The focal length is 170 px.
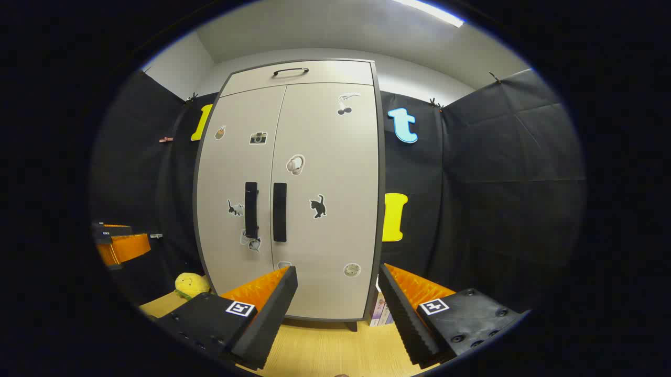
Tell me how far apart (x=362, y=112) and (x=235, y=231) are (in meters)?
0.504

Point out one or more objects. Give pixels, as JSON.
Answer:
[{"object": "yellow plush toy", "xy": [192, 286]}]

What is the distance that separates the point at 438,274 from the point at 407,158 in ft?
2.390

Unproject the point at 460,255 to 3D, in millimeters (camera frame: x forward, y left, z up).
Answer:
(559, -561, -323)

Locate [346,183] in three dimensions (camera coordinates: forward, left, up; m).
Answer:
(0.391, -0.024, 0.026)

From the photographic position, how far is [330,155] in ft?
1.289

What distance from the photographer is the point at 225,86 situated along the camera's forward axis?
0.401 m

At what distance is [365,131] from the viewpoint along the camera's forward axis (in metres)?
0.392

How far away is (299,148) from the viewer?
1.292ft

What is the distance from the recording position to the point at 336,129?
39.5cm

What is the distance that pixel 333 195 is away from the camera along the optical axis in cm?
39.1

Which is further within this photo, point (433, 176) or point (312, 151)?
point (433, 176)

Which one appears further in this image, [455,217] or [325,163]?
[455,217]

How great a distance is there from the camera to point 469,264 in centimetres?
48.3

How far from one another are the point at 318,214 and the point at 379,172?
0.184m

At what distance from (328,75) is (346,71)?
0.198 ft

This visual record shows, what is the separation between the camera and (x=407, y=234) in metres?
0.835

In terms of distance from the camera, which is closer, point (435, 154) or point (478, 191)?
point (478, 191)
